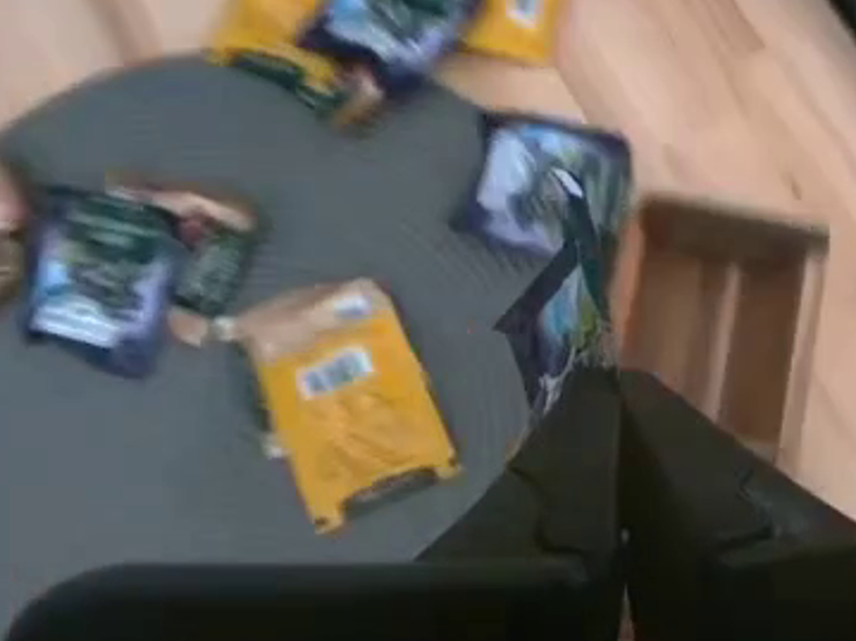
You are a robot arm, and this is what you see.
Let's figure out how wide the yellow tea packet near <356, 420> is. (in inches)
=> About 2.7 in across.
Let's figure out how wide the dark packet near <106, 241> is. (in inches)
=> About 2.5 in across.
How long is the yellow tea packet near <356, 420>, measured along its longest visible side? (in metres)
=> 0.097 m.
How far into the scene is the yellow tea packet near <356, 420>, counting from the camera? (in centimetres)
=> 32.1 cm, roughly.
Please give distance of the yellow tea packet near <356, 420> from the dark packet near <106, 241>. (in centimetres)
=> approx 13.8 cm
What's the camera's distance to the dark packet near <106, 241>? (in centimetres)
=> Looks like 33.7 cm.
